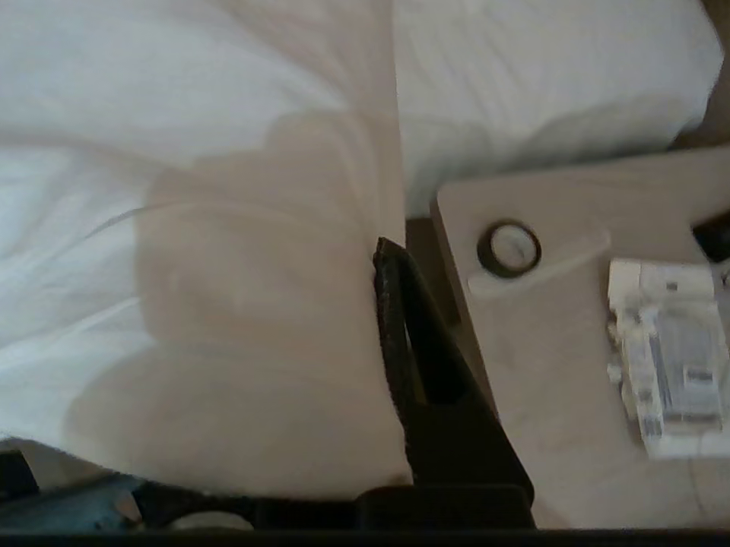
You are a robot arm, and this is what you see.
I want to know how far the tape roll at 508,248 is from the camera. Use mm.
471mm.
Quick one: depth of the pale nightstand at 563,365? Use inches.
18.5in.
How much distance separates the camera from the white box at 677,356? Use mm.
482mm.
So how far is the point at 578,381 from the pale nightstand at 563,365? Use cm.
2.1cm.
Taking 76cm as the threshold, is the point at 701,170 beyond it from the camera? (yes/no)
No.
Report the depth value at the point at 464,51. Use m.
0.455m.
